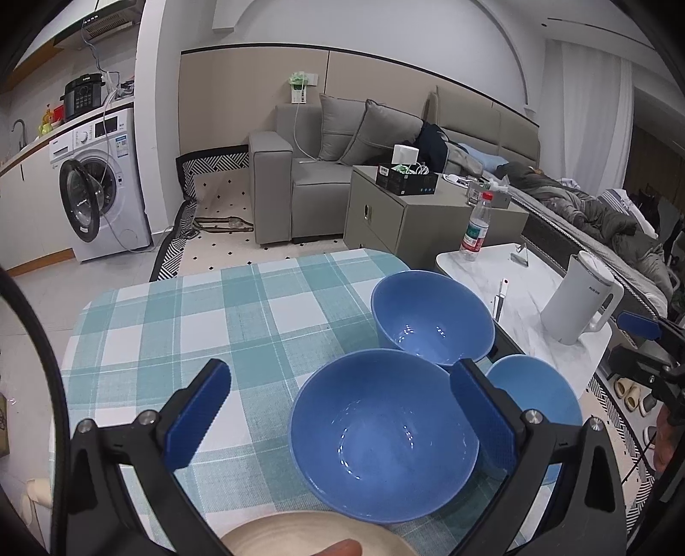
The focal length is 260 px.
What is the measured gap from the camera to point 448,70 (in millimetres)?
1591

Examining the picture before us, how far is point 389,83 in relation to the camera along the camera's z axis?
1.57 meters

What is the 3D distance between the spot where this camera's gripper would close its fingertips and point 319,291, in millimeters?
318

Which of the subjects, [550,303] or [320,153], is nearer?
[550,303]

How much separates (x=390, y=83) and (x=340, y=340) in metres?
2.07

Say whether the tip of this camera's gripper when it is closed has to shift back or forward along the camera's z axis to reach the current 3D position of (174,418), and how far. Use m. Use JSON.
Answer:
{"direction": "back", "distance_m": 0.068}

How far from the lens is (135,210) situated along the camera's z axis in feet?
3.53

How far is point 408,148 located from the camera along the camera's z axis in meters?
0.91

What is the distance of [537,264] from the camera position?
2.761 ft

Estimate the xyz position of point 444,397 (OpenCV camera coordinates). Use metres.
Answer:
(0.104, 0.112, 0.230)

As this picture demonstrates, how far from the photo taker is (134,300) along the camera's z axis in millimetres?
368

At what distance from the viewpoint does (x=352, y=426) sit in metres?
0.25

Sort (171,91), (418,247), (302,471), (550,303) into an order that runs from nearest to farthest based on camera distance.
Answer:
(302,471)
(550,303)
(418,247)
(171,91)

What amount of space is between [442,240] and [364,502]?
0.82 meters

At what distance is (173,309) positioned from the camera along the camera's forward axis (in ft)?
1.22

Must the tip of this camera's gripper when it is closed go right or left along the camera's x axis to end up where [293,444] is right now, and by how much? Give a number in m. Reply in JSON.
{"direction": "left", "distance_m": 0.036}

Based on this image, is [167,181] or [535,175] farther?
[535,175]

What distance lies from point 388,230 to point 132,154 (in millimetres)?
1328

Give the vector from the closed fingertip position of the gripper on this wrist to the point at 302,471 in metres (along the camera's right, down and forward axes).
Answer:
(-0.028, 0.104, 0.027)

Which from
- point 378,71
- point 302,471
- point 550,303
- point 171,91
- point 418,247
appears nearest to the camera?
point 302,471

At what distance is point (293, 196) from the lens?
1.20m

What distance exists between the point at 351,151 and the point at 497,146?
5.864ft

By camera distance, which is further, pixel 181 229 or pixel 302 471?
pixel 181 229

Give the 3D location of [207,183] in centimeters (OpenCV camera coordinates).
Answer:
(-97.0, -73.4, 163.9)

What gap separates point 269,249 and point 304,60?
136.1 centimetres

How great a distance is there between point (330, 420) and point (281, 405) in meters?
0.08

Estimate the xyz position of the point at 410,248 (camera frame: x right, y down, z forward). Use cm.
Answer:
(22.5, -11.6, 81.5)
